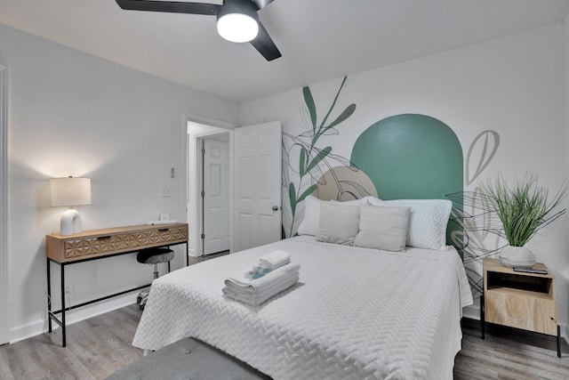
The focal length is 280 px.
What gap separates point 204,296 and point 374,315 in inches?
32.5

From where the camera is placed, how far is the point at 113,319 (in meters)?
2.60

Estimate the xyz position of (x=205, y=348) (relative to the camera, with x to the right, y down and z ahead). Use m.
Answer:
(-0.37, 0.74, 1.32)

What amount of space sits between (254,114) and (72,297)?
2.99 m

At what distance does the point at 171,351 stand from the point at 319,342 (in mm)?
707

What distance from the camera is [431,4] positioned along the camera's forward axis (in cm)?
195

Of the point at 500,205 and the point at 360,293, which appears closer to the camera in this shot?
the point at 360,293

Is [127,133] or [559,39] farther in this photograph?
[127,133]

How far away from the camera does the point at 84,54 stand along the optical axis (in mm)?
2643

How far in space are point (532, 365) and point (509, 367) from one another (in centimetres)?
17

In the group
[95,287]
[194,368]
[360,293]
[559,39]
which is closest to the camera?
[194,368]

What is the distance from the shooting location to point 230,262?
1.96 m

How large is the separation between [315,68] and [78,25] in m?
2.11

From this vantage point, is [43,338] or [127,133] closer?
[43,338]

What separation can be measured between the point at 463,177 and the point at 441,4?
145cm

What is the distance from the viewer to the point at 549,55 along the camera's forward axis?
2.26 metres

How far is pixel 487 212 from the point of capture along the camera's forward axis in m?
2.50

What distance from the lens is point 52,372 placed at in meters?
1.83

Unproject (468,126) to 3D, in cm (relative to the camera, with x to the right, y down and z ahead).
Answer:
(169, -58, 258)

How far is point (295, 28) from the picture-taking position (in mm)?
2266

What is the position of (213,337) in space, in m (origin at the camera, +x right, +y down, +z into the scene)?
(-0.34, 0.71, 1.34)

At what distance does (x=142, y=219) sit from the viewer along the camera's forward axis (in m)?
3.10

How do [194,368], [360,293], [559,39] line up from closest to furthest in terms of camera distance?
[194,368] < [360,293] < [559,39]
